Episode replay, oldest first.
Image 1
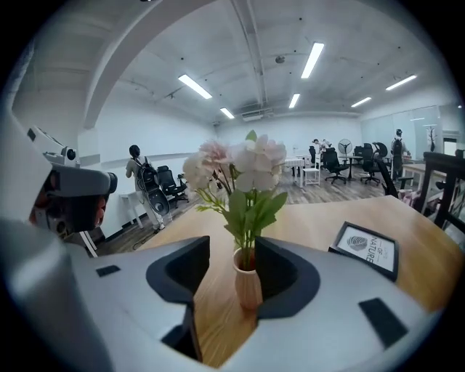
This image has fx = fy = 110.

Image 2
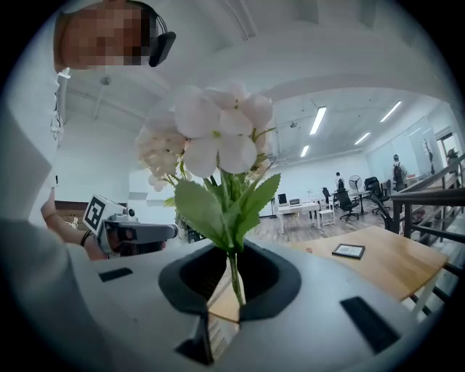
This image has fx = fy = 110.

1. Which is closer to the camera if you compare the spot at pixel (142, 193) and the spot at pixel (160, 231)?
spot at pixel (160, 231)
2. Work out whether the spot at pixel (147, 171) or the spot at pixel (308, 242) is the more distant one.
spot at pixel (147, 171)
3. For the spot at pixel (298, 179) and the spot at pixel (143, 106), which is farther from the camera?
spot at pixel (298, 179)
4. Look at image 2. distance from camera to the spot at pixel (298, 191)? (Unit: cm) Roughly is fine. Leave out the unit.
529
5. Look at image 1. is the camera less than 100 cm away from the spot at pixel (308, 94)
No.
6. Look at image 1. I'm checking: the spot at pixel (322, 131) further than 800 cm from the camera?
No.
